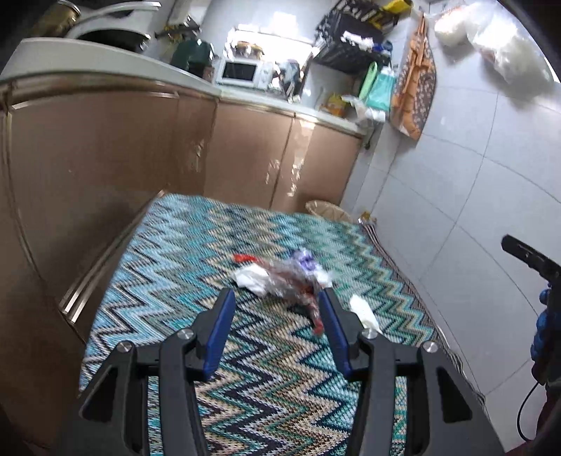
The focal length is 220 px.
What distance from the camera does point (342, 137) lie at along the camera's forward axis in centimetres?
116.8

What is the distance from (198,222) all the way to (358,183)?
105.5 centimetres

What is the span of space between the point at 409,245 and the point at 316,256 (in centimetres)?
70.8

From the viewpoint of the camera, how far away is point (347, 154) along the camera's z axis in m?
1.228

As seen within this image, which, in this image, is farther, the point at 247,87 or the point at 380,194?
the point at 247,87

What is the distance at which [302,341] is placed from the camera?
10.24 inches

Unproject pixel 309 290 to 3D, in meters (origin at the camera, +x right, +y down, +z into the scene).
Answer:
(0.048, 0.082, 0.311)

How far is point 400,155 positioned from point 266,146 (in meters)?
0.780

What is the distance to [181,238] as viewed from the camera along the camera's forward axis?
14.57 inches

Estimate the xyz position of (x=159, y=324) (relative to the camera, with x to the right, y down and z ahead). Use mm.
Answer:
(-147, 109, 221)

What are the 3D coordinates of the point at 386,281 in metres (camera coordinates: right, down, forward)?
(0.237, 0.099, 0.421)

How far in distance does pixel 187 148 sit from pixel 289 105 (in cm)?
64.6

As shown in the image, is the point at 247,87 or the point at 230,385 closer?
the point at 230,385

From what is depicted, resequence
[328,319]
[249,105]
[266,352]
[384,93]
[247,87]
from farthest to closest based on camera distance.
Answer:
1. [247,87]
2. [249,105]
3. [384,93]
4. [266,352]
5. [328,319]

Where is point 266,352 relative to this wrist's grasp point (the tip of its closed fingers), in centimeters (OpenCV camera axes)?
(-1.4, 10.7, 10.4)

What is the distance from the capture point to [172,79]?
16.14 inches

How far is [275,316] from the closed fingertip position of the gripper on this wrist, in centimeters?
17.4

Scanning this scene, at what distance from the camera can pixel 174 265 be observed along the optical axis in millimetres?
313

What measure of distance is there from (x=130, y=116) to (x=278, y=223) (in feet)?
1.375

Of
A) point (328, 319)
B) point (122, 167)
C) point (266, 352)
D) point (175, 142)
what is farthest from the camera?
point (175, 142)

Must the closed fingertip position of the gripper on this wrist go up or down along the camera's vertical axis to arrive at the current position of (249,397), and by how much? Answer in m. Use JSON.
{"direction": "down", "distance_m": 0.137}

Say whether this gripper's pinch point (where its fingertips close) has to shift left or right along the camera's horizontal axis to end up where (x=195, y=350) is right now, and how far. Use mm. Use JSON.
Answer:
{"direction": "left", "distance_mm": 31}

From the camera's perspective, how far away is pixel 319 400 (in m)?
0.191

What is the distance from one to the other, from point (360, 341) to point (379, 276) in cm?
41.0

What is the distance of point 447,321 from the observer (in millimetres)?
570

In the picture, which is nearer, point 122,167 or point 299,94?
point 122,167

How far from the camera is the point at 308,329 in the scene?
28.1 cm
